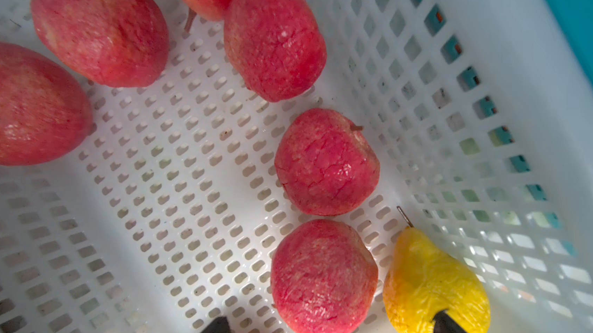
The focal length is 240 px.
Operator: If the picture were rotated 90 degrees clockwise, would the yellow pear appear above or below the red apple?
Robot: Below.
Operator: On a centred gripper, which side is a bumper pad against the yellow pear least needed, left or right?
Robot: Left.
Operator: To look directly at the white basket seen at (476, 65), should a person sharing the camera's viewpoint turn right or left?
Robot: Right.
